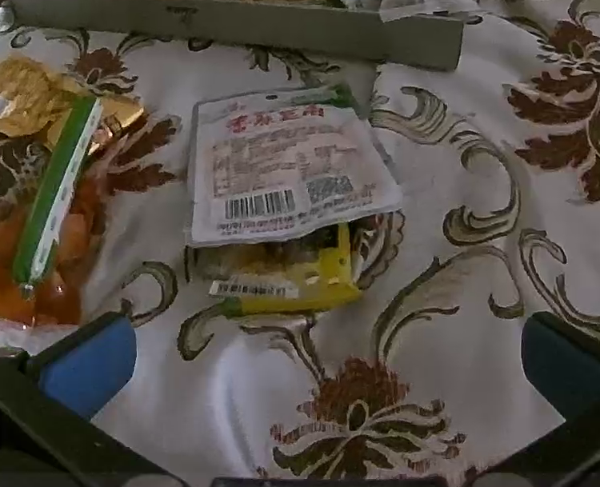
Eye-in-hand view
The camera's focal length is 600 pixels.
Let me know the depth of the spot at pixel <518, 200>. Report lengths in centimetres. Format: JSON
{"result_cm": 28.7}
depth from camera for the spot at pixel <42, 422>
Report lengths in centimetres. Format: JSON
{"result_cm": 7.0}
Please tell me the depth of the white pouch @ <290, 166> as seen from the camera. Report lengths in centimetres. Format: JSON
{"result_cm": 29.5}
